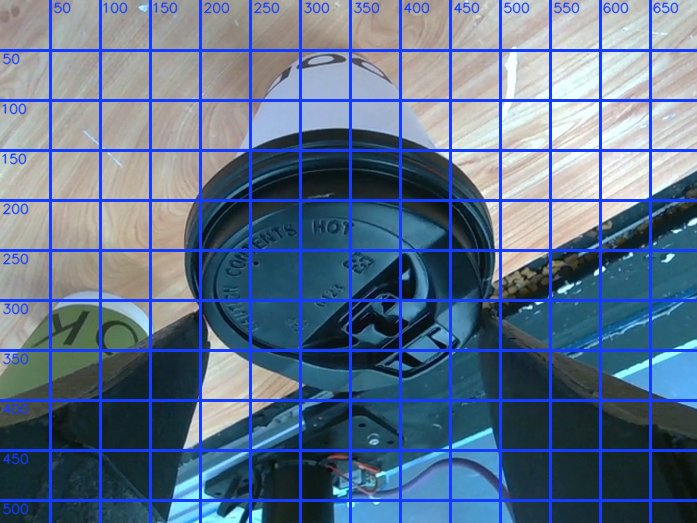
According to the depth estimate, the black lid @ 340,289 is 12.6 centimetres from the camera.
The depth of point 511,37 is 20.5 centimetres.
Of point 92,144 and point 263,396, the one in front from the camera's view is point 92,144.
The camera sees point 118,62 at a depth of 20.2 centimetres.
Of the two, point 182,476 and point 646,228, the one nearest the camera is point 646,228.
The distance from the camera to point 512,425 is 11.7 centimetres.
